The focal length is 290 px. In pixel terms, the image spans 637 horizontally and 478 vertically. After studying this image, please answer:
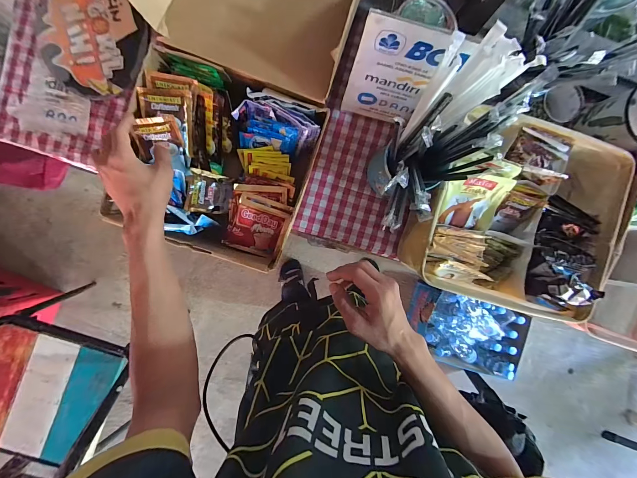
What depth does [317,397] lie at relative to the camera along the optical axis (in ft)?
0.978

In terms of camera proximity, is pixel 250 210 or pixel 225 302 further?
pixel 225 302

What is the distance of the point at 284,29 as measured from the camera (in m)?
0.425

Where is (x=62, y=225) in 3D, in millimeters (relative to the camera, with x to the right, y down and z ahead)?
(-1247, -68, 1397)

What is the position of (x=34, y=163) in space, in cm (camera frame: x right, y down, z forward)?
(-131.5, -35.0, 132.6)

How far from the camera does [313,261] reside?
1417 millimetres

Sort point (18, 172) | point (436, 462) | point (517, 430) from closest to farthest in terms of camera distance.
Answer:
point (436, 462), point (517, 430), point (18, 172)

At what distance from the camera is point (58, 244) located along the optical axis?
1.405 m

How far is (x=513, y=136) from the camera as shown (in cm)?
45.7

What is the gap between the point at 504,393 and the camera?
1.638m

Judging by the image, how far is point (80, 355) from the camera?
2.910 ft

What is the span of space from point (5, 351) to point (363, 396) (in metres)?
1.159

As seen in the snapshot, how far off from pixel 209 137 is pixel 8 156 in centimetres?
147.8

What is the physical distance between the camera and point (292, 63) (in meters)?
0.426

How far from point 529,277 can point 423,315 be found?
0.827 m

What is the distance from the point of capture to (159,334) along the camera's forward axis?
0.340m

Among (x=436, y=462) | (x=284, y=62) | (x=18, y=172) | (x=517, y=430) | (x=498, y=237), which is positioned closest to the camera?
(x=436, y=462)

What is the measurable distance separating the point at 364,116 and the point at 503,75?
0.839 feet

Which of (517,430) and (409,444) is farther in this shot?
(517,430)

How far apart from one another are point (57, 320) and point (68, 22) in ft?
4.379

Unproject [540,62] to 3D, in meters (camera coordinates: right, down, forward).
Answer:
(0.208, -0.166, 0.268)

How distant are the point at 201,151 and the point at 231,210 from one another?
10.4 cm

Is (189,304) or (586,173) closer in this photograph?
(586,173)
